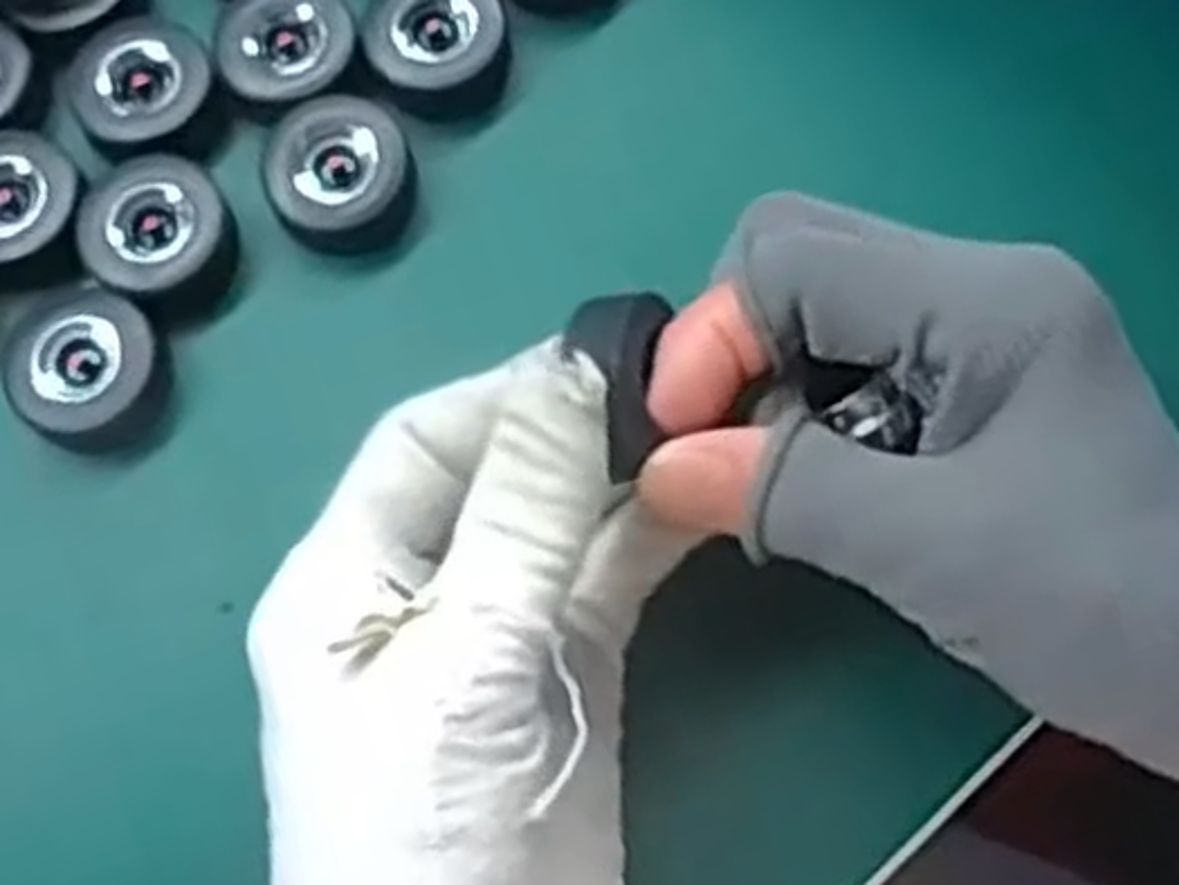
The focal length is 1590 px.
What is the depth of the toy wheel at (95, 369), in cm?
39.4
